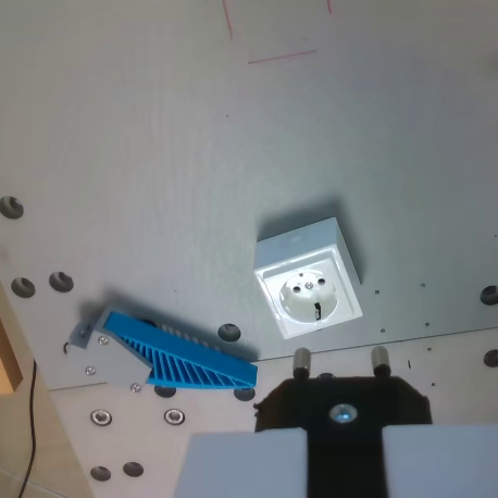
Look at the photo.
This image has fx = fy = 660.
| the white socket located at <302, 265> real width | 7 centimetres |
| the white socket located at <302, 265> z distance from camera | 45 centimetres |
